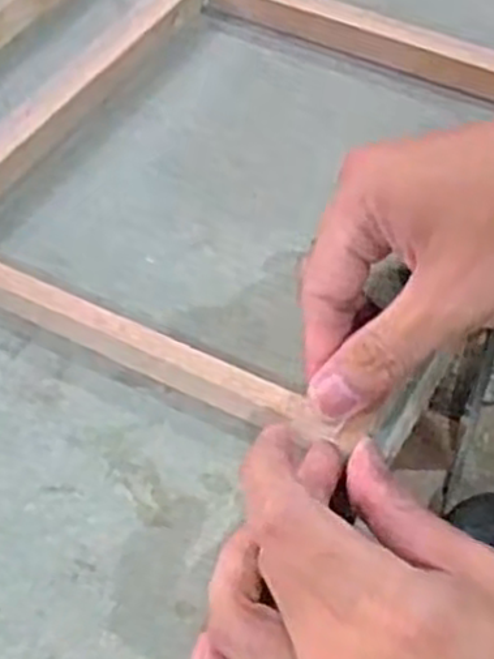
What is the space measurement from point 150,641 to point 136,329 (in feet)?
0.35

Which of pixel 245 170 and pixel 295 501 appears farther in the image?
pixel 245 170

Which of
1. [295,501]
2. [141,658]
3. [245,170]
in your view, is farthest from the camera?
[245,170]

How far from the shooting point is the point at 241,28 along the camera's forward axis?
45.6 centimetres

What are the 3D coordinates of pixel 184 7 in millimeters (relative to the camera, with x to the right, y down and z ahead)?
(-28, -148, 452)

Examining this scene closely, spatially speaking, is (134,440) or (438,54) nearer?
(134,440)

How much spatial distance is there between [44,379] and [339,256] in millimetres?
113

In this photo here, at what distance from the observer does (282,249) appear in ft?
1.19

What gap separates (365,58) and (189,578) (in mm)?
263

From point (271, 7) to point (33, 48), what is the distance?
0.11 meters

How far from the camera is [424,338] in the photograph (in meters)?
0.27

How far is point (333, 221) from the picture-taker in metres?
0.28

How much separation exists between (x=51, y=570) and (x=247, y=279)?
13.2 cm

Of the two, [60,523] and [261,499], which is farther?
[60,523]

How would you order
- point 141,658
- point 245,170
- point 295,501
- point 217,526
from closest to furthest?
point 295,501 < point 141,658 < point 217,526 < point 245,170

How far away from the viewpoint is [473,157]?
0.846ft

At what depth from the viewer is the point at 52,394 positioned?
32.3 cm

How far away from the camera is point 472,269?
0.26 meters

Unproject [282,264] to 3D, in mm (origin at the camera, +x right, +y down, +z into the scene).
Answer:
(14, -24, 360)

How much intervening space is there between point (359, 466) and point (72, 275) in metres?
0.14

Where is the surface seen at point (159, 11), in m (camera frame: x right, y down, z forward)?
(-0.039, -0.145, 0.450)

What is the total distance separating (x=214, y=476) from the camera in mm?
299

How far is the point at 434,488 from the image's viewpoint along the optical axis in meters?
0.75
